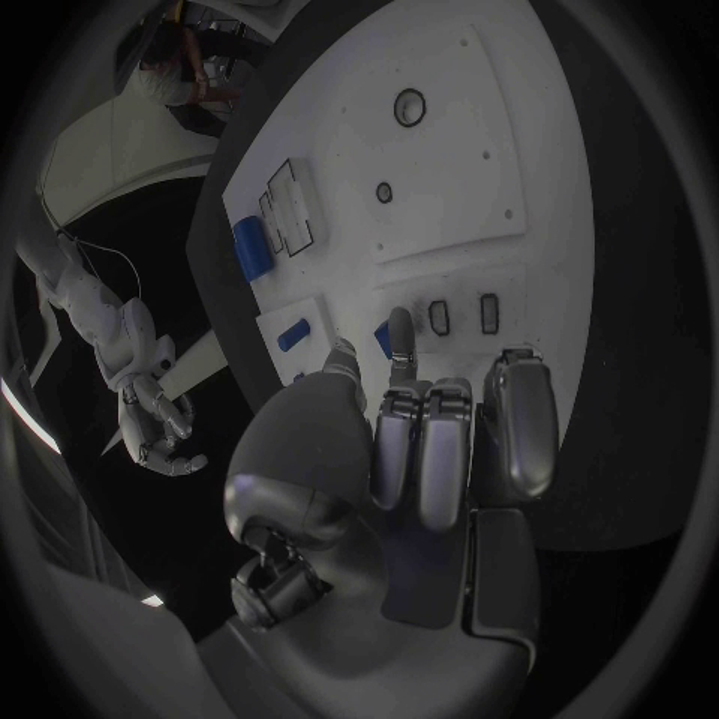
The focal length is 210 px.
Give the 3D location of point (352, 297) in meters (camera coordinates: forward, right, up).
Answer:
(0.194, -0.010, 0.049)

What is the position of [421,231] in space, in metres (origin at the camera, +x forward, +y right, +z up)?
(0.125, 0.040, 0.070)

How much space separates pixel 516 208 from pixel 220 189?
1.303 feet

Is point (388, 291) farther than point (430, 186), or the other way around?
point (388, 291)

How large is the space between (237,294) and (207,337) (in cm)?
128.0

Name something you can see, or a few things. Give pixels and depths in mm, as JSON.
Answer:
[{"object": "task board", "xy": [450, 167], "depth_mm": 96}]

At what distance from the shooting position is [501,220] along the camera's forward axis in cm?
9.4

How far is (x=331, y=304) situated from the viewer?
0.698 ft

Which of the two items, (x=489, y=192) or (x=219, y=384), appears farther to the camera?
(x=219, y=384)

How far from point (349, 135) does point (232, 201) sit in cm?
21.5

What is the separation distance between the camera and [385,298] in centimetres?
16.5

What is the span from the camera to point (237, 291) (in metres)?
0.340

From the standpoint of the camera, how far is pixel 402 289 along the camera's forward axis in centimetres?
15.3

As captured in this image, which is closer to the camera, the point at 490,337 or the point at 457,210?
the point at 457,210

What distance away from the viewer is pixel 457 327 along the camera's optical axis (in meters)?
0.142

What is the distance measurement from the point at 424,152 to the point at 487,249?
6.5 centimetres

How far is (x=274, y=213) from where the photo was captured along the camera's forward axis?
18.0 cm

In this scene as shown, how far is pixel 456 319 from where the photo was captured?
0.459 feet
